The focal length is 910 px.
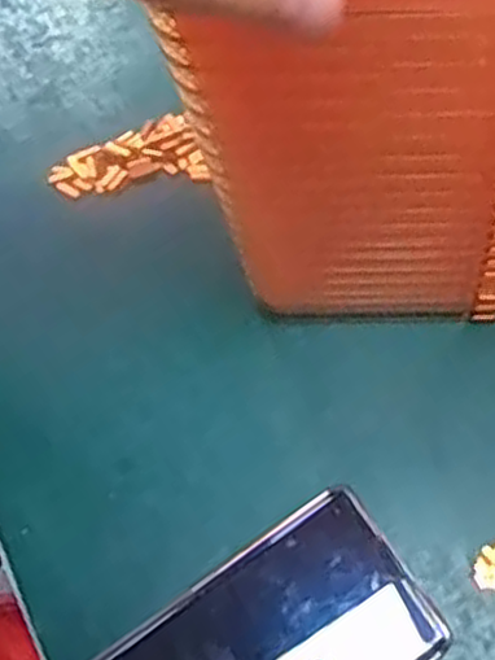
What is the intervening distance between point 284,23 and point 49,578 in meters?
0.259

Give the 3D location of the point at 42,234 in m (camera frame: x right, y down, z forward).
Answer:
(-0.093, -0.045, 0.437)

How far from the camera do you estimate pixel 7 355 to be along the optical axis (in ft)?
1.367

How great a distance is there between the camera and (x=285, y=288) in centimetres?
39.1

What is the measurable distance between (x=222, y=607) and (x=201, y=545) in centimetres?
2.5

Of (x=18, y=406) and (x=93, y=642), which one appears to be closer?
(x=93, y=642)

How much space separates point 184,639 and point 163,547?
0.117 feet

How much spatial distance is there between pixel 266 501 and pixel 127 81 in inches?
8.61

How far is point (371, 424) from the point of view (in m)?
0.393

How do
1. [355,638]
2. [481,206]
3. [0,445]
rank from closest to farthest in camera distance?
[481,206] → [355,638] → [0,445]

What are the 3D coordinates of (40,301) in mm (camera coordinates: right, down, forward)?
(-90, -14, 425)

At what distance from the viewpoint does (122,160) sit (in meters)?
0.437

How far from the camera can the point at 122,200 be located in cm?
43.6

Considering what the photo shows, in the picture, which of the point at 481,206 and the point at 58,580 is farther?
the point at 58,580

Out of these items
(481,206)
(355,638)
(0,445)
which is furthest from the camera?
(0,445)

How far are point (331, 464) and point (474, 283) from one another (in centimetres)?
9.5

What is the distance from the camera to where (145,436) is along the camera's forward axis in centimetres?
39.9

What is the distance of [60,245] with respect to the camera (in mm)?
434

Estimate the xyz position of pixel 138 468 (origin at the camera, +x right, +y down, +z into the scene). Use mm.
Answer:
(-43, 56, 394)

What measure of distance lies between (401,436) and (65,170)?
0.197 m

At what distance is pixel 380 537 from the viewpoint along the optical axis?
368 mm

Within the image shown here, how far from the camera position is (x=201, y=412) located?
0.399 m
